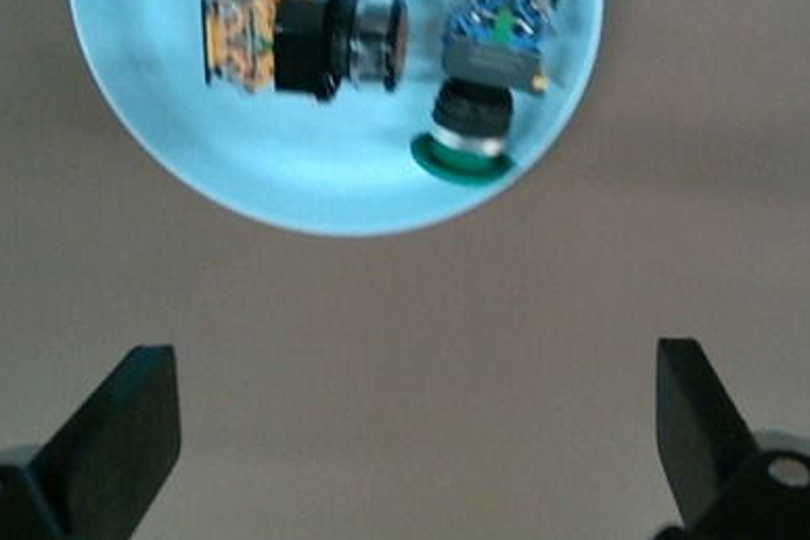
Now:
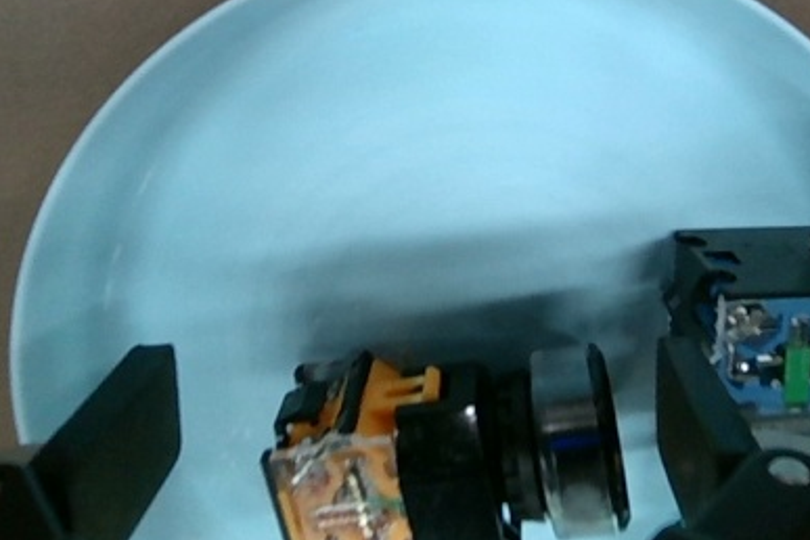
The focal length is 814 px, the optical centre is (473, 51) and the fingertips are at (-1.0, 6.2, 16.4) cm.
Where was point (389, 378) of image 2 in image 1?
out of view
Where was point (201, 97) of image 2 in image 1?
out of view
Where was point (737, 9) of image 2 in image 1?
out of view
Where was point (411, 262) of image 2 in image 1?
out of view
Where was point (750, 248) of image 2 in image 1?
out of view
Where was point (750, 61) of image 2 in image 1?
out of view
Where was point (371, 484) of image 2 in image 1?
[258, 29]
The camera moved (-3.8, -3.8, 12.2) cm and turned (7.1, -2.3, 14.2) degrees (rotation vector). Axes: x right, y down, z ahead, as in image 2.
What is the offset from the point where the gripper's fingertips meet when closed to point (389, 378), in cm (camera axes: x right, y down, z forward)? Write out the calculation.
Same point in image 1: out of view, so can't triangulate
Depth ≈ 16.7 cm
Right of the camera = (x − centre x) × depth ÷ focal length = (389 − 473) × 16.7 ÷ 814 = -1.7 cm
Down from the camera = (y − centre y) × depth ÷ focal length = (378 − 51) × 16.7 ÷ 814 = 6.7 cm
From the fingertips = (right, down, depth) − fingertips = (-1.7, 6.7, 16.7) − (-1.0, 6.2, 16.4) = (-0.7, 0.5, 0.3) cm
Would closing now pinch that exact spot? yes
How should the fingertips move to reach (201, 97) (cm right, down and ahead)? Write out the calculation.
Same point in image 1: out of view, so can't triangulate
Depth ≈ 15.7 cm
Right of the camera = (x − centre x) × depth ÷ focal length = (201 − 473) × 15.7 ÷ 814 = -5.2 cm
Down from the camera = (y − centre y) × depth ÷ focal length = (97 − 51) × 15.7 ÷ 814 = 0.9 cm
From the fingertips = (right, down, depth) − fingertips = (-5.2, 0.9, 15.7) − (-1.0, 6.2, 16.4) = (-4.2, -5.3, -0.7) cm
Would closing now pinch that exact spot? no
